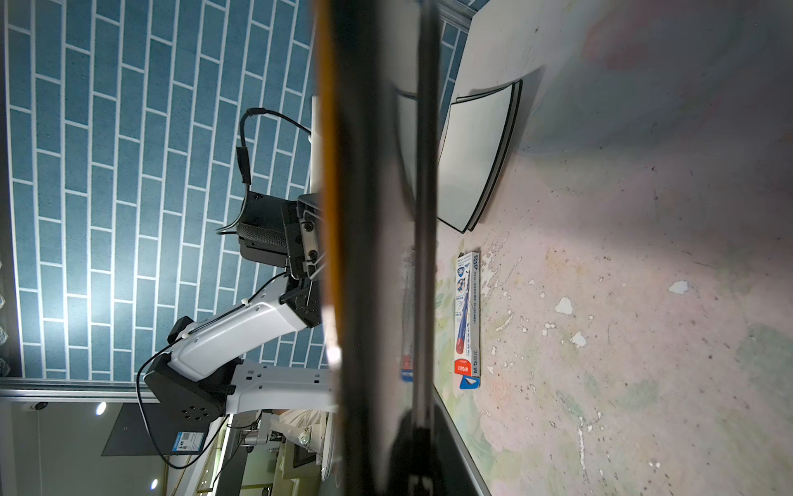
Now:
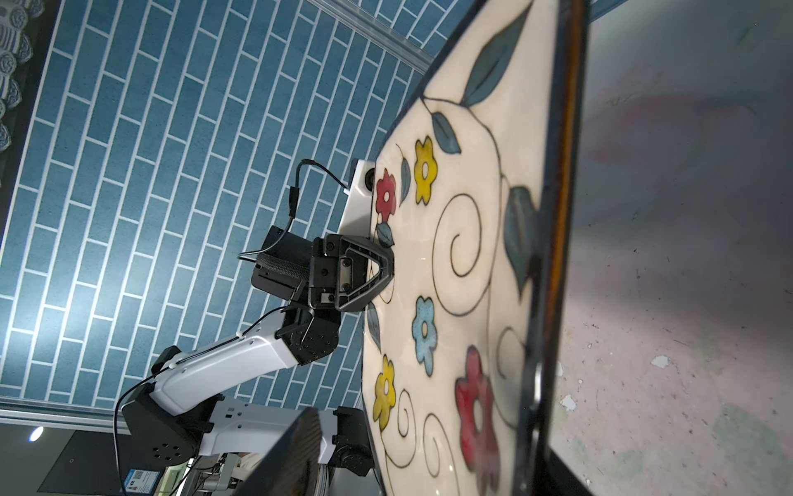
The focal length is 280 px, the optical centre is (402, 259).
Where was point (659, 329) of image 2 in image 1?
[679, 253]
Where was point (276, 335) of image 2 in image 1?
[281, 300]
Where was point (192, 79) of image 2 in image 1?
[159, 41]
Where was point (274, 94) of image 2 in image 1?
[249, 47]
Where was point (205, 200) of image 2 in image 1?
[197, 174]
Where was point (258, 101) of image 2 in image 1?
[233, 57]
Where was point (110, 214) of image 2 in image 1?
[107, 199]
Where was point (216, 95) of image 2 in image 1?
[187, 57]
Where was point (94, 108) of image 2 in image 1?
[65, 88]
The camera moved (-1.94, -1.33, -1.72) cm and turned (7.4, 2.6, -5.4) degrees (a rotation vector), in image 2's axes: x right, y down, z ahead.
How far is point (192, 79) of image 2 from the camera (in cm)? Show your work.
Match in image 1: (159, 41)
Lens distortion: small, but non-square pixels can throw off triangulation
Depth ≈ 59.8 cm
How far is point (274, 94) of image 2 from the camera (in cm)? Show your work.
Match in image 1: (249, 47)
Lens distortion: small, but non-square pixels can throw off triangulation
Depth ≈ 64.8 cm
